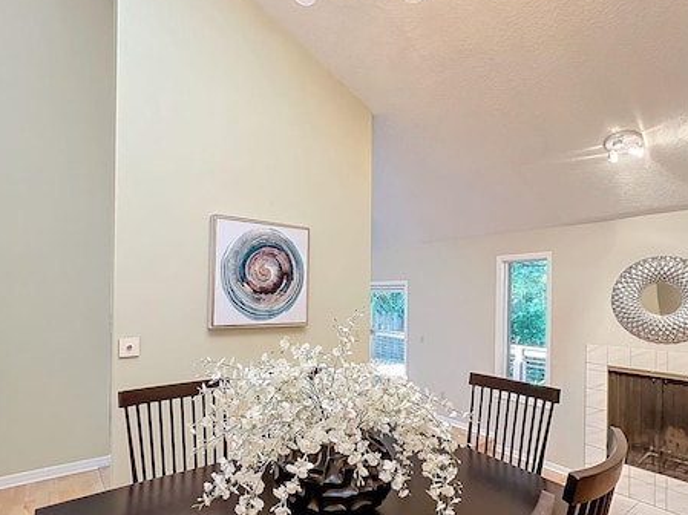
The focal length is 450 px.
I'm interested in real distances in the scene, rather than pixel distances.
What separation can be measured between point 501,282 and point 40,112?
430cm

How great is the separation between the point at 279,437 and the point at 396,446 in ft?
1.19

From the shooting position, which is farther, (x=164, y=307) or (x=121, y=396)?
(x=164, y=307)

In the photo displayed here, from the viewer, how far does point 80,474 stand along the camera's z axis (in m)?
3.45

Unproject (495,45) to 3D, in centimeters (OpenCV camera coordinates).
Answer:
(86, -119, 268)

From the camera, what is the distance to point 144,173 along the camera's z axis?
2.60 metres

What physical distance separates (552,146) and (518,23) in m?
0.94

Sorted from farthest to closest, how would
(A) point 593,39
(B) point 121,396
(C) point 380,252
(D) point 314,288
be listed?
(C) point 380,252 → (D) point 314,288 → (A) point 593,39 → (B) point 121,396

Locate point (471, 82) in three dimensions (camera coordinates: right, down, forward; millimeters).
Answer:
(797, -1087, 2948)

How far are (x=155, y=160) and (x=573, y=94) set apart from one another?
8.09ft

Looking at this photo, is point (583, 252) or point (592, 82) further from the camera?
point (583, 252)

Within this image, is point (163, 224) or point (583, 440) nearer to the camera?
point (163, 224)

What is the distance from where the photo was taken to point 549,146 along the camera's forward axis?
318 centimetres

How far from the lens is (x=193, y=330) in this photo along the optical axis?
269cm

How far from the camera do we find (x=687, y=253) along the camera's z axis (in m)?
3.37

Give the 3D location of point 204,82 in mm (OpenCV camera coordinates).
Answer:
(-863, -1070, 2874)

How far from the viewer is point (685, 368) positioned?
10.9 feet

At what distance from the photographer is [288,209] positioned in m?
3.13

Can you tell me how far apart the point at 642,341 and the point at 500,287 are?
4.47 feet

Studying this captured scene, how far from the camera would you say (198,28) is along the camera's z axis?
288cm

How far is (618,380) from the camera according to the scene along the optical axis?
3659 mm

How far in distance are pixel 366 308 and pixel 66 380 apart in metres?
2.47

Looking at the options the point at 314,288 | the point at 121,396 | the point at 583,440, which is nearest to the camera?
the point at 121,396
